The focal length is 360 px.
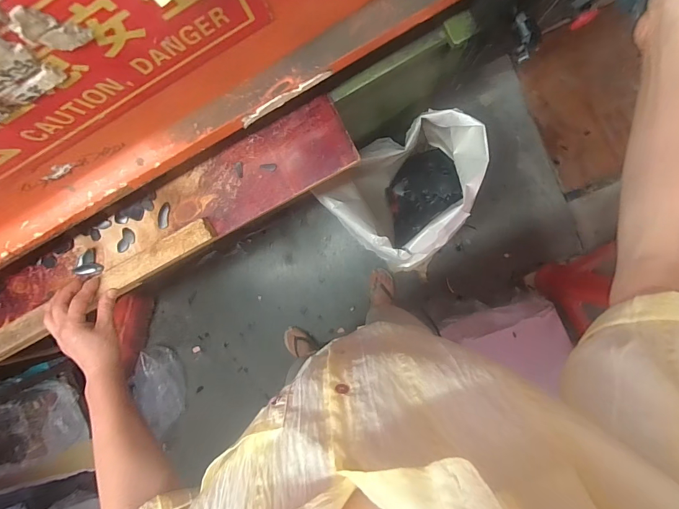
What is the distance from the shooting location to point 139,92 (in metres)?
0.317

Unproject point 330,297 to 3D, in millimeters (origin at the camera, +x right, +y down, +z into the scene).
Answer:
(-36, 166, 1400)

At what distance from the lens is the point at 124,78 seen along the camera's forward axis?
11.44 inches

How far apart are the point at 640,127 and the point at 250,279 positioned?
129.2 cm

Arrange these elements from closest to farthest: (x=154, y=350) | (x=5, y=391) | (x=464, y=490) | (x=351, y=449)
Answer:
1. (x=464, y=490)
2. (x=351, y=449)
3. (x=5, y=391)
4. (x=154, y=350)

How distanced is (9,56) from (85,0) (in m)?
0.058

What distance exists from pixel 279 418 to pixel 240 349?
4.060 feet

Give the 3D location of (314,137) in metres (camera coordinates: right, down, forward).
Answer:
(-0.033, -0.156, 0.488)

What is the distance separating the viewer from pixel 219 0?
26.6 cm

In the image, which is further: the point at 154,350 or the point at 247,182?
the point at 154,350

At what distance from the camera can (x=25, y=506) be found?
4.106 ft

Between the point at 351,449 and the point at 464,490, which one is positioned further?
the point at 351,449

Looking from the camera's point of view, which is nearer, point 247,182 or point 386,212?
point 247,182

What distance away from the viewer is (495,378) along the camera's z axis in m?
0.259

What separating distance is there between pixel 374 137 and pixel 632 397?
2.377 ft

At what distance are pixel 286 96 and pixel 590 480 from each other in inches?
16.08

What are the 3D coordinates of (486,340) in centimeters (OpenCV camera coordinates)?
(47.7, 28.1, 118.4)

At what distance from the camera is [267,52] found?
395 mm

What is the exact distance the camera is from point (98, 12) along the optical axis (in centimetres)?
22.5

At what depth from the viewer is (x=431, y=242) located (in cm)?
81.7

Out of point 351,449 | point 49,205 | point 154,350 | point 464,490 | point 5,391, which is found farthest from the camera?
point 154,350

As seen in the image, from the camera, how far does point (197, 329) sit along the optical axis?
1475 millimetres

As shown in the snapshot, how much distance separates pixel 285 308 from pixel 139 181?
1052mm
